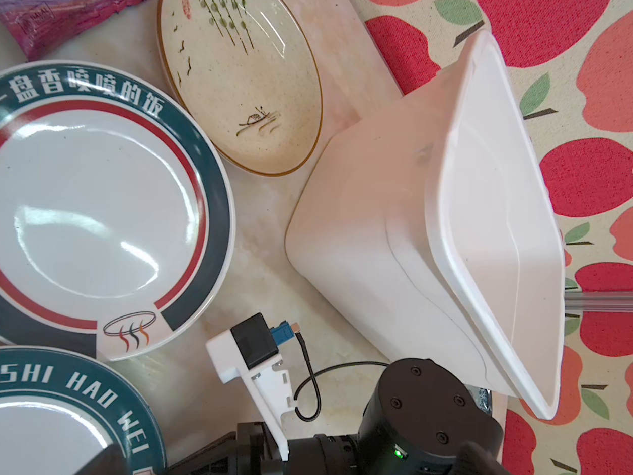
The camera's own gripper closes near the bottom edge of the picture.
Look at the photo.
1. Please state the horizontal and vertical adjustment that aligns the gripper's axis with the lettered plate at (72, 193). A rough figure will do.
Left: 15cm; up: 3cm.
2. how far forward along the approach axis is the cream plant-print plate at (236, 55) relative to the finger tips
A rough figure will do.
31cm.
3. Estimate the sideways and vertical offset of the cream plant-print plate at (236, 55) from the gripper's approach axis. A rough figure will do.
Left: 5cm; up: 11cm.
